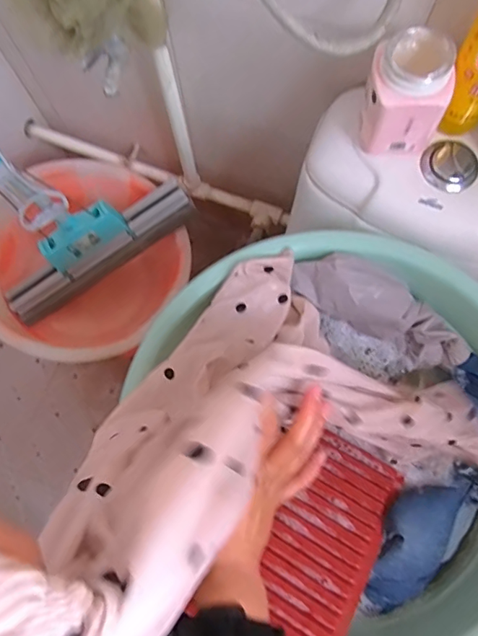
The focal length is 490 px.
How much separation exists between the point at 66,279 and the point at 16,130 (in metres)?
0.39

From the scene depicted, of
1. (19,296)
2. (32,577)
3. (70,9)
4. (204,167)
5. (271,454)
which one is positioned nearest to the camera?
(32,577)

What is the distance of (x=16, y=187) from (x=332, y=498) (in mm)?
576

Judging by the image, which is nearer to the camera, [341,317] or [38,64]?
[341,317]

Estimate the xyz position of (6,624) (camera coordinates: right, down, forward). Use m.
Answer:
(-0.063, 0.083, 0.133)

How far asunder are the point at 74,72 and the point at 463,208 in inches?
30.62

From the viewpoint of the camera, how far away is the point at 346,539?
1.698ft

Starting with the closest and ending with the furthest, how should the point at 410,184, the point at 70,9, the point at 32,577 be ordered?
the point at 32,577
the point at 70,9
the point at 410,184

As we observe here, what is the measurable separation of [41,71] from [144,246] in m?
0.41

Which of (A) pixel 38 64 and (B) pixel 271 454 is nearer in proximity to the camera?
(B) pixel 271 454

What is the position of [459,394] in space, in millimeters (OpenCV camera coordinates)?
(252, 88, 558)

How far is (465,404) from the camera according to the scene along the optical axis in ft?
1.79

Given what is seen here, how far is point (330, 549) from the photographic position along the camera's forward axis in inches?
20.06

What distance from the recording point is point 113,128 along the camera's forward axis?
42.33 inches

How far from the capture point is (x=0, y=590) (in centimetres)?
13.5

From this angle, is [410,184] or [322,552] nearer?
[322,552]

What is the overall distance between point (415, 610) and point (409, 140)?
1.718ft

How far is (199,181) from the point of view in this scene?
99.7 cm

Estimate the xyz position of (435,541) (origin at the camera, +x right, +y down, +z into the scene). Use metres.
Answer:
(0.210, 0.239, 0.521)

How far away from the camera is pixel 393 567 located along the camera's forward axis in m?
0.51

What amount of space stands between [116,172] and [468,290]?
641 mm

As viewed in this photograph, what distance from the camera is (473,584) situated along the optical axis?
0.52 m

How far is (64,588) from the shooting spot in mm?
146
